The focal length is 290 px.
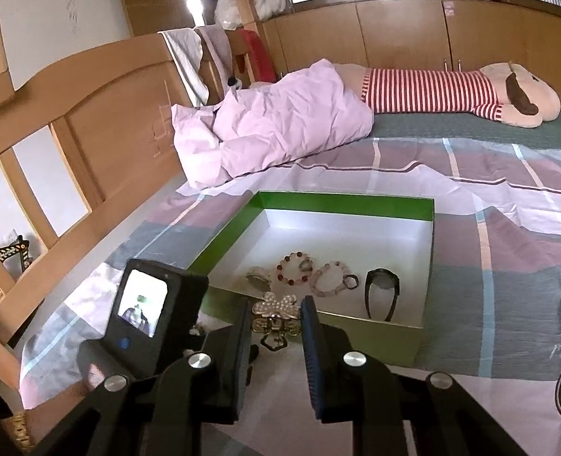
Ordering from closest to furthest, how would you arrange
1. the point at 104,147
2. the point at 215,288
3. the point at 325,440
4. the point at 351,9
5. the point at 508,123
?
1. the point at 325,440
2. the point at 215,288
3. the point at 104,147
4. the point at 508,123
5. the point at 351,9

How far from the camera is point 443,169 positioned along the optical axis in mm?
535

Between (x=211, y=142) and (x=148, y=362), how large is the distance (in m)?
0.639

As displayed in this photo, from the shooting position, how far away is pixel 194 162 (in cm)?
68.5

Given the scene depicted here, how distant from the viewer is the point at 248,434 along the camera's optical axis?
219 millimetres

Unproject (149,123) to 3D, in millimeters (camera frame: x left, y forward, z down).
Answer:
(354, 683, -286)

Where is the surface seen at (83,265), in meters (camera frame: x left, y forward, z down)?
(0.439, 0.524, 0.081)

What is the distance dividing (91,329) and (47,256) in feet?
0.692

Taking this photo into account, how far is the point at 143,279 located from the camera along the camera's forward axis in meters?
0.205

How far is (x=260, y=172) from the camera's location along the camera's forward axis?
0.706 meters

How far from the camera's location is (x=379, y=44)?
999mm

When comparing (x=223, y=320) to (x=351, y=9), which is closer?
(x=223, y=320)

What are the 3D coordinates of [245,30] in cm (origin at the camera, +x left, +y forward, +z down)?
(15.4, 105.1, -88.5)

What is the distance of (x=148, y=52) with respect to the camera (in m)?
0.626

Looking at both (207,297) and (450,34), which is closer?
(207,297)

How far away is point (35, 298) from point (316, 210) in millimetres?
580

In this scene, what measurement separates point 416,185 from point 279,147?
341 mm

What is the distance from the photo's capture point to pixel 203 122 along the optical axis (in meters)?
0.729

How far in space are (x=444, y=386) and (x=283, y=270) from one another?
34.5 cm

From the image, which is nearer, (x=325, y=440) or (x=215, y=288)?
(x=325, y=440)

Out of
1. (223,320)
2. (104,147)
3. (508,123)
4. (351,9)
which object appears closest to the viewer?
(223,320)

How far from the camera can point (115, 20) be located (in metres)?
1.466

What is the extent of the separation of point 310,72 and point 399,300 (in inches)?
29.46
